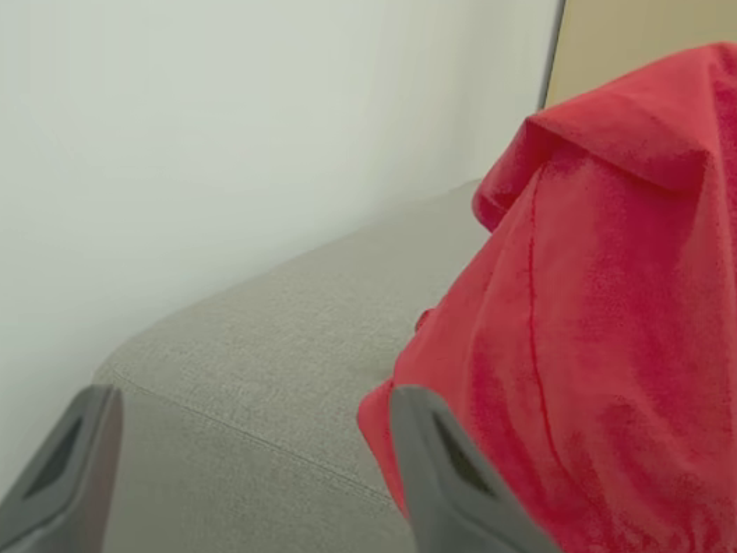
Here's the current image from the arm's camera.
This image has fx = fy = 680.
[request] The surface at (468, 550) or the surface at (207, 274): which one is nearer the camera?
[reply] I'd say the surface at (468, 550).
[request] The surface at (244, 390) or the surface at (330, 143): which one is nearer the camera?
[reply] I'd say the surface at (244, 390).
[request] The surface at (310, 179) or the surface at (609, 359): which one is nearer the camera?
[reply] I'd say the surface at (609, 359).
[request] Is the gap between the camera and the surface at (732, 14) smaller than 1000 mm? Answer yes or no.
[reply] No.
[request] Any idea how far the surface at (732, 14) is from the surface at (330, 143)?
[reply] 1262 mm
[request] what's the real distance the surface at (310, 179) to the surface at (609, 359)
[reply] 1019 mm
